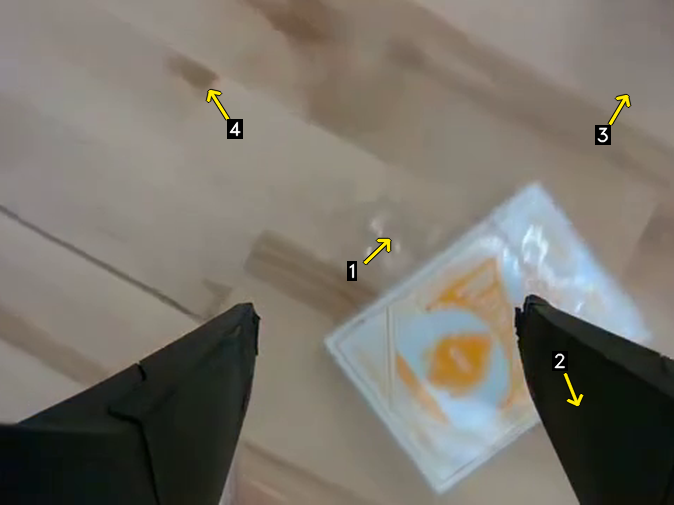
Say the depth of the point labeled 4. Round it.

18 cm

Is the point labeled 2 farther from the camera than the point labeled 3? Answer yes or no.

no

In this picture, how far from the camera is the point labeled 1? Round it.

18 cm

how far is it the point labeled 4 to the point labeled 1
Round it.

9 cm

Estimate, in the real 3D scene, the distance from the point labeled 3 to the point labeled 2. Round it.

14 cm

